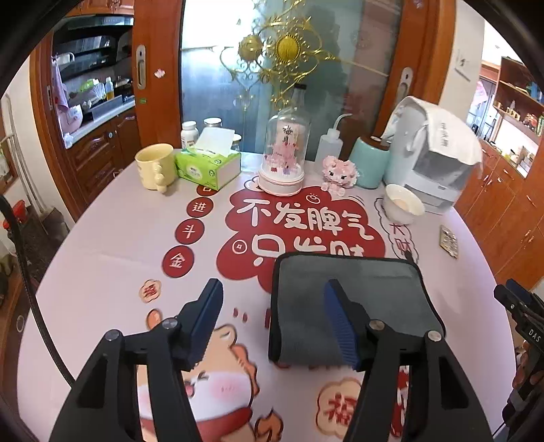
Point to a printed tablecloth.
112,245
